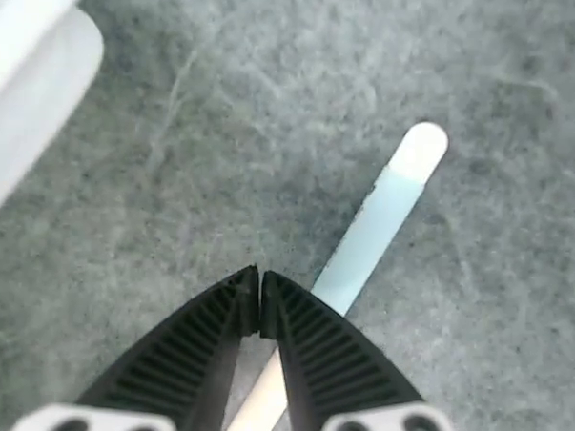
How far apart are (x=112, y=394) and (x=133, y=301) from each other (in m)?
0.054

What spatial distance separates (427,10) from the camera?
116 mm

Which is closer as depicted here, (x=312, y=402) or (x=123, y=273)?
(x=312, y=402)

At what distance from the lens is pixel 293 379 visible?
0.311 ft

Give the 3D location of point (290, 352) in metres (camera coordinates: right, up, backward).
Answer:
(0.001, -0.031, -0.098)

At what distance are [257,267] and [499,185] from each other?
75 mm

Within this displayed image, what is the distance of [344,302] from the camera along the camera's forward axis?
127 millimetres

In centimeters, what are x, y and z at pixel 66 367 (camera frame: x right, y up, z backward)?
(-7.2, -4.9, -14.1)

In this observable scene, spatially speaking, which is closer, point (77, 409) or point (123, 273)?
point (77, 409)

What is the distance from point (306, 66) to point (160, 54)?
0.133ft

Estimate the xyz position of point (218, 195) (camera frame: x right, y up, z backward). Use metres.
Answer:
(-0.020, 0.006, -0.127)

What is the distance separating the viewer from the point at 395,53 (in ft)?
0.387

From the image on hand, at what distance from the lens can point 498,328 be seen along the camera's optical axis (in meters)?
0.135

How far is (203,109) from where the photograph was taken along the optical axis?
12.2 cm

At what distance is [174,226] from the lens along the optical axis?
12.9 centimetres

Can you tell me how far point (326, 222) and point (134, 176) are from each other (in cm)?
5.8

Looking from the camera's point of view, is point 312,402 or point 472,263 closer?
point 312,402

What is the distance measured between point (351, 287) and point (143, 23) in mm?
94

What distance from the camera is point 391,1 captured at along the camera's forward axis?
0.115m

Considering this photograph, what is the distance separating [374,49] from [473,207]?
5.4 centimetres

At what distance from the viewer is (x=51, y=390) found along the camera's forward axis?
143 millimetres
